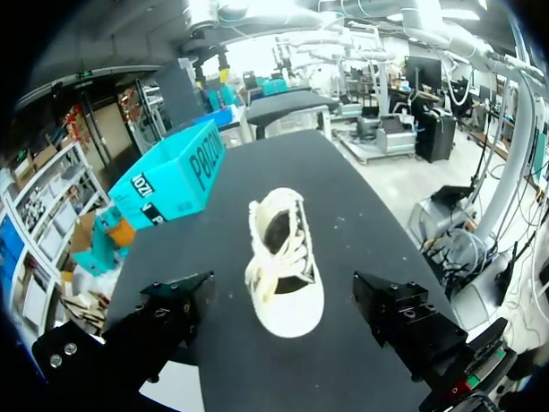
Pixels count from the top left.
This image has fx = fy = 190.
the spot at pixel column 370, row 271 camera range:
0.249 metres.
the spot at pixel column 237, row 276 or the spot at pixel column 190, row 337 in front:
The spot at pixel column 190, row 337.
depth of the spot at pixel column 310, row 281:
0.210 metres.
measured distance the spot at pixel column 384, row 352 to the spot at pixel column 418, row 161:
2.200 metres.
distance from camera to the spot at pixel column 384, row 352:
0.152 metres.
the spot at pixel column 418, row 161 observed depth:
1.632 metres.
the spot at pixel column 279, row 261 distance from lens:
0.213 metres.
